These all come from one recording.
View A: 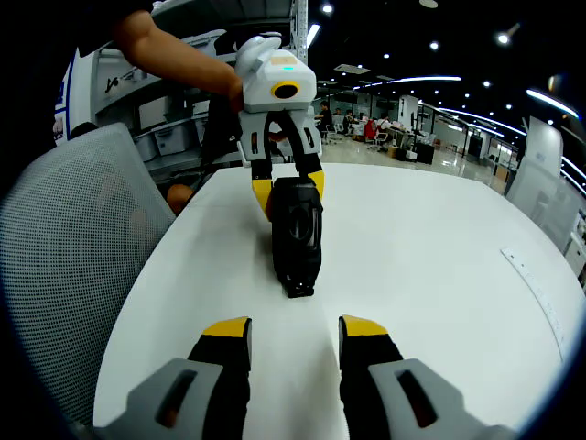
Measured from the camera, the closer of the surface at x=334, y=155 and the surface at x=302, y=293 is the surface at x=302, y=293.
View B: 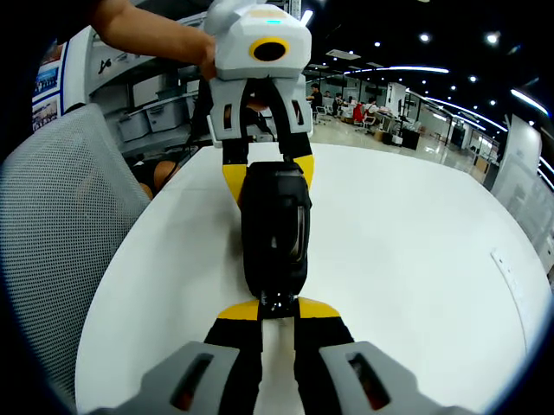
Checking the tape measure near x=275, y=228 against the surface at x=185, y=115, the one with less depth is the tape measure near x=275, y=228.
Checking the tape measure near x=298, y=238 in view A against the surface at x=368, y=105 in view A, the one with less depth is the tape measure near x=298, y=238 in view A.
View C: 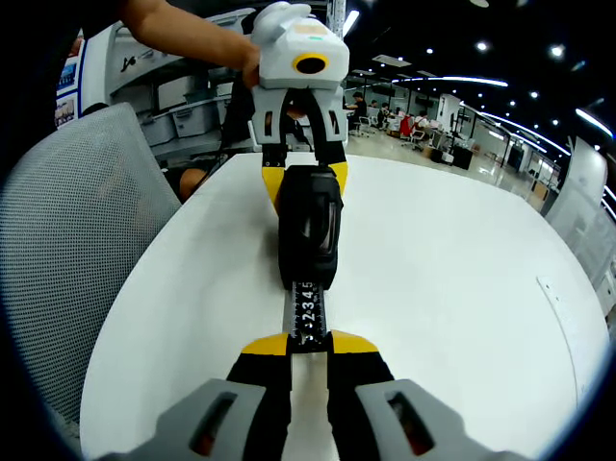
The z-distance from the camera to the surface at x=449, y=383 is 3.8 in.
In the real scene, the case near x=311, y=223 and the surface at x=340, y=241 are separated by 3.4 in, point to point.
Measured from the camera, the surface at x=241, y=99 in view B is 5.3 in away.
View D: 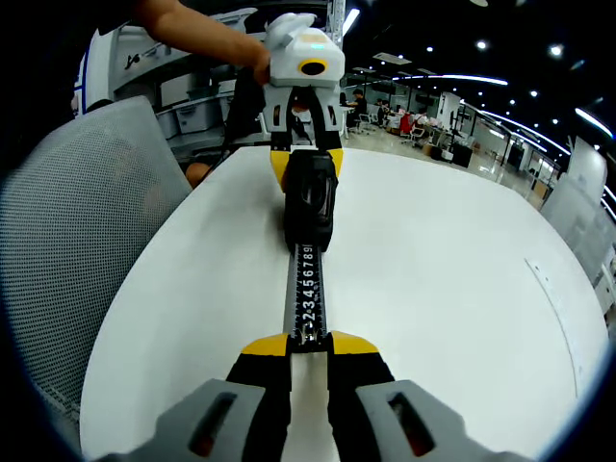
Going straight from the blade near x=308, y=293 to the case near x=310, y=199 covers 3.1 in.
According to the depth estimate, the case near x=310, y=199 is 6.8 in from the camera.
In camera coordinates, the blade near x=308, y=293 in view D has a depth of 5.8 in.
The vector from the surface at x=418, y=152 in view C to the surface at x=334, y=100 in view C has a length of 183.7 in.
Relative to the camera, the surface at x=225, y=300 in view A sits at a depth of 6.5 in.
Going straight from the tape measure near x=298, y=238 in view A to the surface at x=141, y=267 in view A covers 9.0 in.
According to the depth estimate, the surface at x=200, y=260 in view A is 8.2 in from the camera.
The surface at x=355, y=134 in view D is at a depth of 161.5 in.
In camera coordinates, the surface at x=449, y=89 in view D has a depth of 139.6 in.
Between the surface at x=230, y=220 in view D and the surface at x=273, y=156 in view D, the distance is 3.7 in.
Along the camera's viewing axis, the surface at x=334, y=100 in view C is 6.6 in out.
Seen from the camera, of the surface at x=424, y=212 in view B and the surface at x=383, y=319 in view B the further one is the surface at x=424, y=212 in view B.
